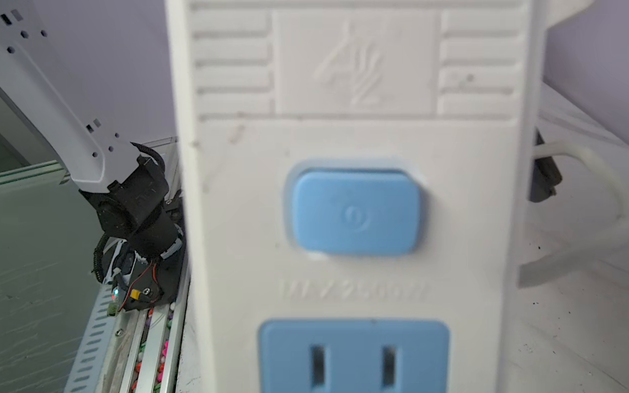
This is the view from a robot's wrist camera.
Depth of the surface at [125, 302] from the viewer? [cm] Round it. About 49 centimetres.
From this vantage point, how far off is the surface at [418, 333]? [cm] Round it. It's 6 centimetres away.
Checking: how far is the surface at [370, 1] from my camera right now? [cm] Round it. Depth: 5 centimetres.
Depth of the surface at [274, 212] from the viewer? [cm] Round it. Somewhere near 6 centimetres.
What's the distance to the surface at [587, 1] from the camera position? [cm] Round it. Somewhere near 9 centimetres.
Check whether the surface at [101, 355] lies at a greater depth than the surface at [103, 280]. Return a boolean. False
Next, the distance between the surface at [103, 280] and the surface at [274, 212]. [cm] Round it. Looks like 58 centimetres.
